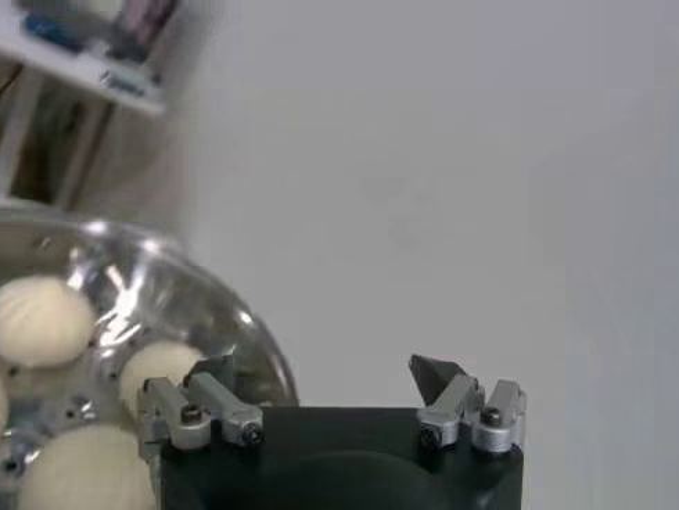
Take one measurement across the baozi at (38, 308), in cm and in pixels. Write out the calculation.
Physical size ≈ 6.9 cm
Endpoints: (38, 276), (38, 366)
Size in pixels = 366 − 276 = 90 px
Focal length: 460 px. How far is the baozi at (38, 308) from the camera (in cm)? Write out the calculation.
Depth = focal length × physical size ÷ size in pixels = 460 × 6.9 ÷ 90 = 35.3 cm
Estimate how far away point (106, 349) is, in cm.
38.5
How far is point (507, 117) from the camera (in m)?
0.44
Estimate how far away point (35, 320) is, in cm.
32.7
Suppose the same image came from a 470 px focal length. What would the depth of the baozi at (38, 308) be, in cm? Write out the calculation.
Depth = focal length × physical size ÷ size in pixels = 470 × 6.9 ÷ 90 = 36.0 cm
